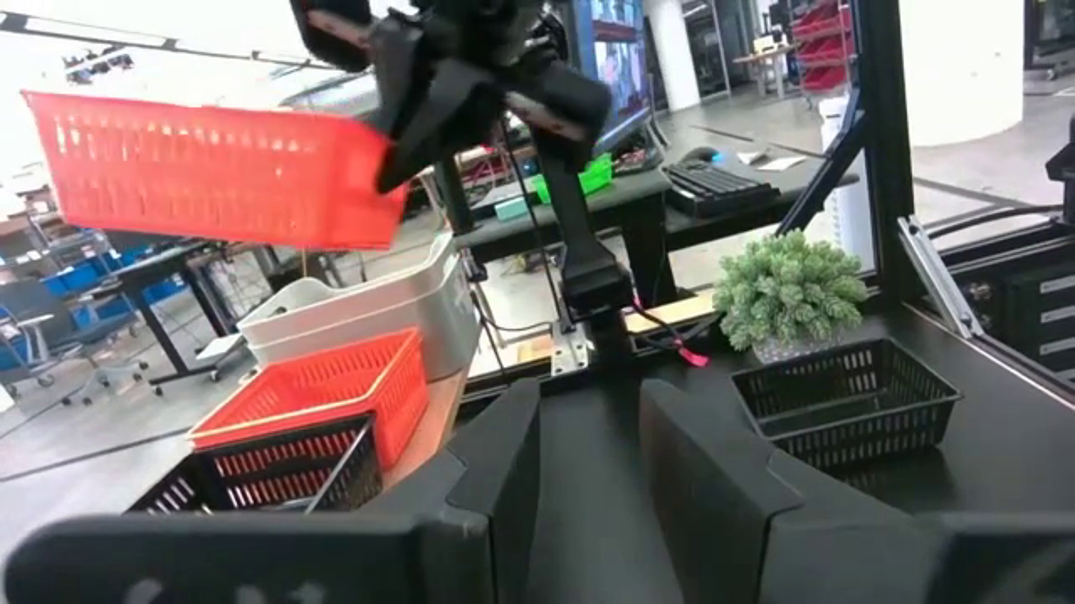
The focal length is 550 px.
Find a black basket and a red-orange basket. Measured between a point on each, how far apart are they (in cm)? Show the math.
Black basket: pixel (808, 405), depth ≈ 53.2 cm
Red-orange basket: pixel (214, 173), depth ≈ 25.8 cm
Difference across the image ≈ 44.8 cm
Depth difference = 53.2 - 25.8 = 27.4 cm
Distance = √(difference across the image² + depth difference²) = √(44.8² + 27.4²) = 52.5 cm
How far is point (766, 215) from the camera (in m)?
0.947
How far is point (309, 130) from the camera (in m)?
0.251
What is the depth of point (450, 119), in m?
0.288
